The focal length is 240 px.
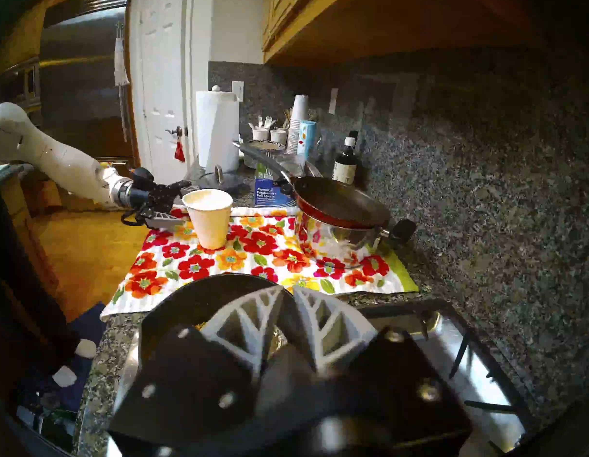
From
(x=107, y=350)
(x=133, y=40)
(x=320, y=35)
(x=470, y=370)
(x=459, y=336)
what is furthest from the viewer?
(x=133, y=40)

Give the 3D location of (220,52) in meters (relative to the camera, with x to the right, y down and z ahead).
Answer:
(-0.413, -0.989, 1.187)

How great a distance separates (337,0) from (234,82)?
3.817ft

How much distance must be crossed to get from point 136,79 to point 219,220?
1.99m

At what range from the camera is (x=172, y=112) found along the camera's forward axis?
1510mm

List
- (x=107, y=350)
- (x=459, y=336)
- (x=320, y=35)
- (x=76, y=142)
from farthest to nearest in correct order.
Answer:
(x=76, y=142) → (x=320, y=35) → (x=459, y=336) → (x=107, y=350)

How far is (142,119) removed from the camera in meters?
1.74

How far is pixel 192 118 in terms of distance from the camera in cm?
145.2

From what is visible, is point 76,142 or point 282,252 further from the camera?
point 76,142

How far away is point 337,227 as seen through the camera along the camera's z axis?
421 millimetres

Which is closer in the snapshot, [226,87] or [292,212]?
[292,212]

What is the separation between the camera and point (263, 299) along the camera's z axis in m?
0.11

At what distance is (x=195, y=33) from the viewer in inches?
45.88

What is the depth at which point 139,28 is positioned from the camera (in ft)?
4.54

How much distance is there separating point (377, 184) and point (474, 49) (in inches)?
16.77

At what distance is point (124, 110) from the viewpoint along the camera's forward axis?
5.831ft

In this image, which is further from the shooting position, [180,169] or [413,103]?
[180,169]

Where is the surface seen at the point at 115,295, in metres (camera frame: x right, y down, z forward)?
(-0.296, 0.112, 0.351)

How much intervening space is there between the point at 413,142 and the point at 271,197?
1.274 feet

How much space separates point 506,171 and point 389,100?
407mm

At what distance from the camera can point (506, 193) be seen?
335 millimetres

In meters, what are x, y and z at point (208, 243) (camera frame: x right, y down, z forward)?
(-0.177, 0.032, 0.477)

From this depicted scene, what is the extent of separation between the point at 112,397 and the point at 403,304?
432 mm
